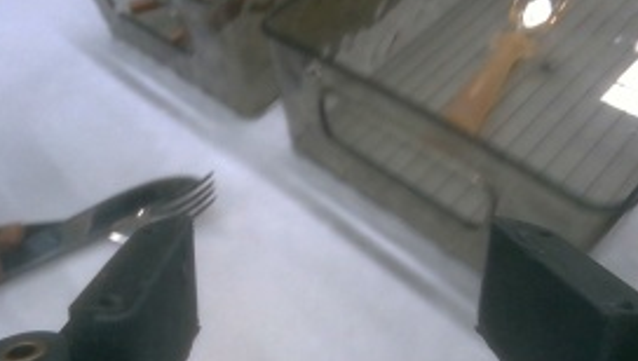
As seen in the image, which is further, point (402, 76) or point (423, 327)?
point (402, 76)

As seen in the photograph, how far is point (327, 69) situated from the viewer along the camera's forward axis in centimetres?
19.9

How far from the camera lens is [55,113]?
313 millimetres

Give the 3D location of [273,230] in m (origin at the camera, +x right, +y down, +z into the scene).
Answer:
(-0.022, 0.025, 0.244)

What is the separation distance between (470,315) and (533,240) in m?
0.132

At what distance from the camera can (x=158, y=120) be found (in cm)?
30.0

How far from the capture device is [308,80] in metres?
0.216

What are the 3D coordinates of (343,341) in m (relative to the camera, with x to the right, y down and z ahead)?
(0.010, 0.067, 0.208)

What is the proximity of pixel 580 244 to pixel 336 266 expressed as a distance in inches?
3.95

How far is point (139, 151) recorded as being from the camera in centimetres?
28.6

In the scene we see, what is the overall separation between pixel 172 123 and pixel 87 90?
72 millimetres

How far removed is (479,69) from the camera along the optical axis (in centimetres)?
27.9

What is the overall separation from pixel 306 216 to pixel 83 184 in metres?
0.127

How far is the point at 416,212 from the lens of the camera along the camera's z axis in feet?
0.726

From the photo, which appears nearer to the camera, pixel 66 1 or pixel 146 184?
pixel 146 184

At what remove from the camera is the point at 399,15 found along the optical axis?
29.5 cm

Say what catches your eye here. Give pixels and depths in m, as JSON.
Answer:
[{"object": "fork", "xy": [174, 202], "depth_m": 0.251}]

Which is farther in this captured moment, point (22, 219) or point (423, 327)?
point (22, 219)
